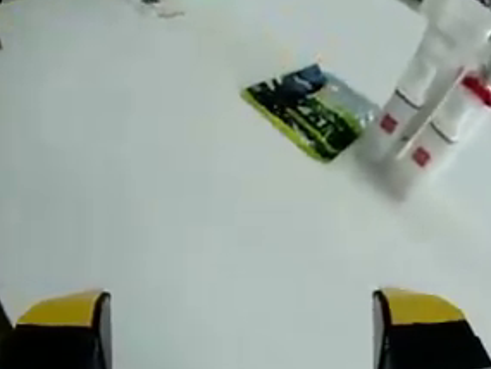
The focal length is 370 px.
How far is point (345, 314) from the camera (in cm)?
22.8
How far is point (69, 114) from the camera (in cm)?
28.0
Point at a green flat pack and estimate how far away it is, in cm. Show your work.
Location: (310, 109)
Endpoints: (277, 78), (353, 139)
Size in pixels = sqrt((353 - 277)**2 + (139 - 78)**2) = 97 px
Real size ~ 11.3 cm
Depth = focal length * real size / size in pixels = 370 * 11.3 / 97 = 43.1 cm
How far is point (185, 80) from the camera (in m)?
0.367
